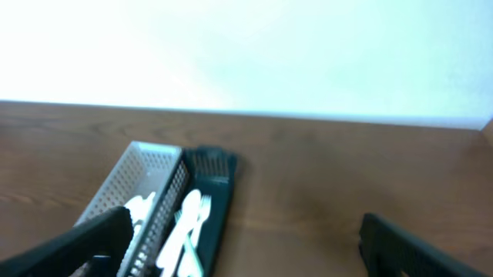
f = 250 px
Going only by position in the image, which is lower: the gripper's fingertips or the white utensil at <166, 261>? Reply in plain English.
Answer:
The white utensil at <166, 261> is lower in the image.
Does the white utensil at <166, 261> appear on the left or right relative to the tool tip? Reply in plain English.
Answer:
From the hand's current position, the white utensil at <166, 261> is to the left.
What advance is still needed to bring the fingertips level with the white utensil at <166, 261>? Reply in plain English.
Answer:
In the gripper's forward direction, the gap from the tips to the white utensil at <166, 261> measures 9.9 inches.
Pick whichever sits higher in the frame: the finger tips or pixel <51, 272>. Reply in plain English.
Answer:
In the frame, the finger tips appear higher than pixel <51, 272>.
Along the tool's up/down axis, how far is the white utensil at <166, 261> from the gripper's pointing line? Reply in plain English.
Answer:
From the hand camera's perspective, the white utensil at <166, 261> is offset from the gripper centerline by 13.0 inches down.
